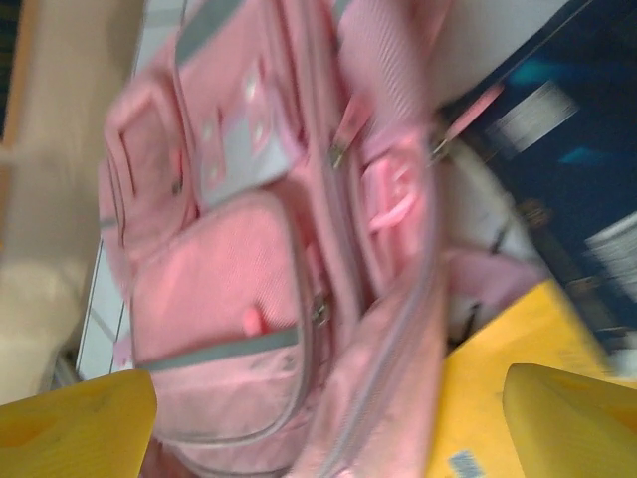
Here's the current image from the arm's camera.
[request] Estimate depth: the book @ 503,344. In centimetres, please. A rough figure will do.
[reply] About 19 centimetres
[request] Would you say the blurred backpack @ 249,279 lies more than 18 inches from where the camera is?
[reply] No
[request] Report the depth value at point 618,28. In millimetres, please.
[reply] About 163 millimetres
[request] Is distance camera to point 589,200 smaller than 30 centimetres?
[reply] Yes
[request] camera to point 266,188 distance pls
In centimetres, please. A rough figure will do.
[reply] About 25 centimetres
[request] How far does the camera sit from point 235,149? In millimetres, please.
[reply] About 276 millimetres
